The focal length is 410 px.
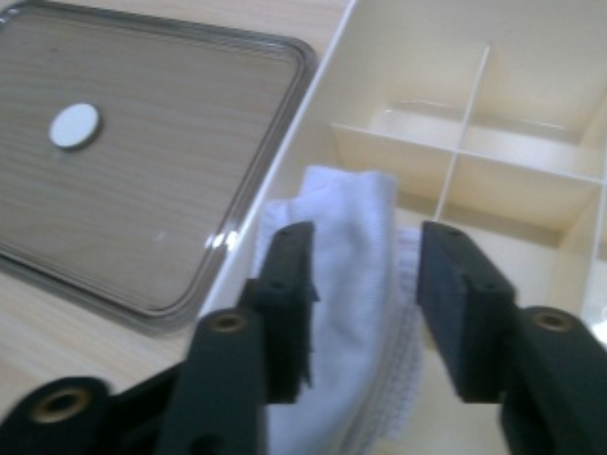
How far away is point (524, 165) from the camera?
0.529 ft

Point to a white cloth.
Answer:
[349, 285]

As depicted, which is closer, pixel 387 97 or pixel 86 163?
pixel 387 97

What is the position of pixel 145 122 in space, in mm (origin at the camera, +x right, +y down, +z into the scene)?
(-106, -71, 285)

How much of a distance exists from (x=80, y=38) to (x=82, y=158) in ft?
0.386

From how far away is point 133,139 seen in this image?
0.921ft

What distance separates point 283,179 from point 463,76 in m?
0.121

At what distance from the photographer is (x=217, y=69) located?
29.0 centimetres

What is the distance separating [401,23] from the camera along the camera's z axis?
0.198 metres

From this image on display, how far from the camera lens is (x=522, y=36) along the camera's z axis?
18.0cm

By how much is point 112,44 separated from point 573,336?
0.359m

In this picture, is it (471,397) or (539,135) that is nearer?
(471,397)

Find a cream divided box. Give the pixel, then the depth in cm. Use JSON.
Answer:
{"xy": [535, 143], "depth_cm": 21.6}

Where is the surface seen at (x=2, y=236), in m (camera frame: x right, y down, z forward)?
(-0.190, 0.005, 0.272)

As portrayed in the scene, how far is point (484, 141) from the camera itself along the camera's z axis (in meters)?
0.223

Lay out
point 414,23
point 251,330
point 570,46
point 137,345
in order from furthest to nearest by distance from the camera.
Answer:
1. point 137,345
2. point 414,23
3. point 570,46
4. point 251,330

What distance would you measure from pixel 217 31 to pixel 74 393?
0.300 meters

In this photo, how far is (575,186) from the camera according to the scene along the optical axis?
159 millimetres

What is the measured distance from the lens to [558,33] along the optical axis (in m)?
0.171
